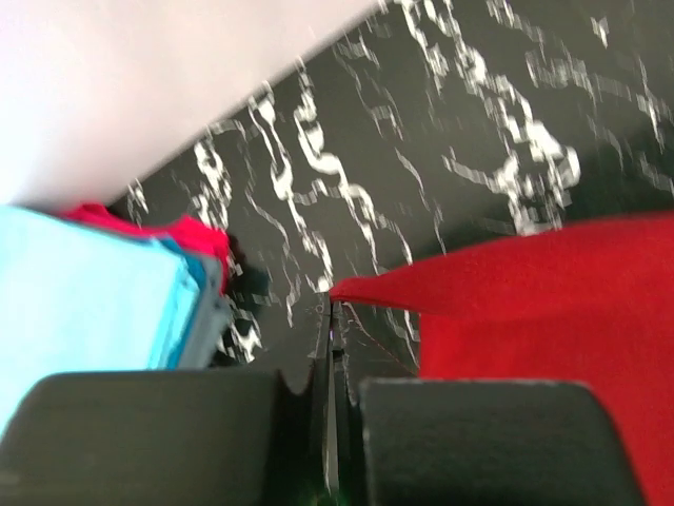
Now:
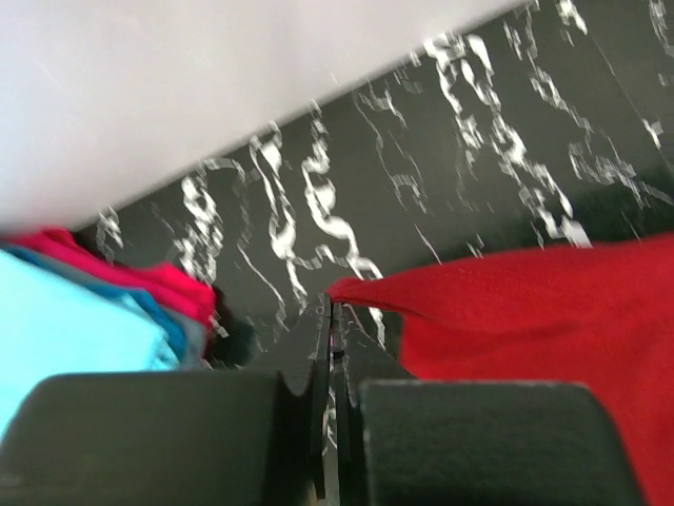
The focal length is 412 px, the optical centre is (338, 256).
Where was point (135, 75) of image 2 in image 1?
[140, 44]
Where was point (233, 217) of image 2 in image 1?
[239, 170]
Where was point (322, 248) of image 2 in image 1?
[317, 182]
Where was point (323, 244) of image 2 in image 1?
[318, 178]
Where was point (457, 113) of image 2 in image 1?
[423, 47]
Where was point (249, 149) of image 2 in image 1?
[248, 110]
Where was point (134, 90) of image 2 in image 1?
[141, 59]
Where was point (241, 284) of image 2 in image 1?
[250, 226]
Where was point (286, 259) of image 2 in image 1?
[287, 199]
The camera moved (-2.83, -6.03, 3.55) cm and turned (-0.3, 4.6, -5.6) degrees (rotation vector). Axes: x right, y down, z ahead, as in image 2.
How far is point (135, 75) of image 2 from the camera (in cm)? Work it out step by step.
Same point in image 1: (140, 44)
Lens distortion: small
Corrected for the turn = (140, 44) rotated by (0.3, -4.6, 5.6) degrees = (120, 12)
Shift in y = 12 - 75 = -63 px
Pixels from centre = 12 - 256 = -244 px
Depth = (focal length * move down - pixels from centre * move ahead) / shift = (412 * (-6.03) - (-244) * 3.55) / (-63) = (-2484.36 - (-866.2)) / (-63) = -1618.16 / (-63) = 25.7 cm
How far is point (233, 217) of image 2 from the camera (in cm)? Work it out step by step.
Same point in image 1: (239, 170)
Lens distortion: small
Corrected for the turn = (239, 170) rotated by (0.3, -4.6, 5.6) degrees = (212, 155)
Shift in y = 155 - 217 = -62 px
Pixels from centre = 155 - 256 = -101 px
Depth = (focal length * move down - pixels from centre * move ahead) / shift = (412 * (-6.03) - (-101) * 3.55) / (-62) = (-2484.36 - (-358.55)) / (-62) = -2125.81 / (-62) = 34.3 cm
